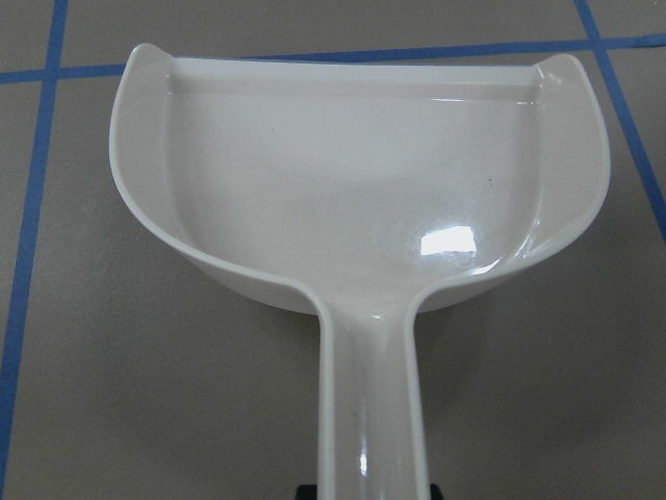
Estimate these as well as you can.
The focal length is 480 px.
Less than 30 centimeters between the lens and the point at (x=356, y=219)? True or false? true
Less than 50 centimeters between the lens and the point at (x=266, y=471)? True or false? true
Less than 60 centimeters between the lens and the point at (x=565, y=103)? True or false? true
